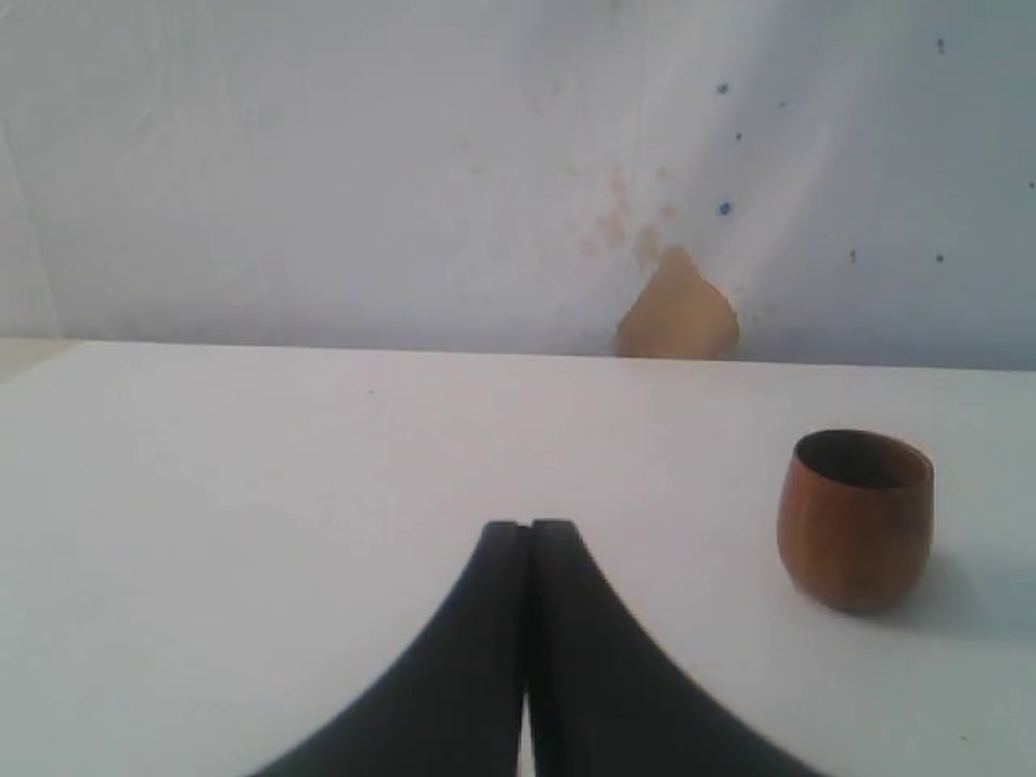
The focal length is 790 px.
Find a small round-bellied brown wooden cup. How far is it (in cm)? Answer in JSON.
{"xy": [853, 526], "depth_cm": 37.0}
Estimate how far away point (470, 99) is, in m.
0.706
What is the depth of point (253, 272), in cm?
78.4
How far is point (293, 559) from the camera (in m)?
0.441
